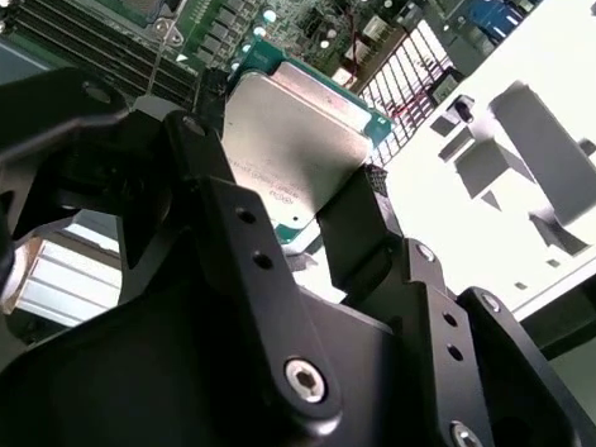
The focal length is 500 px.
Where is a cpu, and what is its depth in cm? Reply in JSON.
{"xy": [304, 141], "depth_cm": 15.0}
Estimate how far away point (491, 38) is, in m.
0.220
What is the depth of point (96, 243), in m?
0.273
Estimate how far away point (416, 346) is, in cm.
9.4
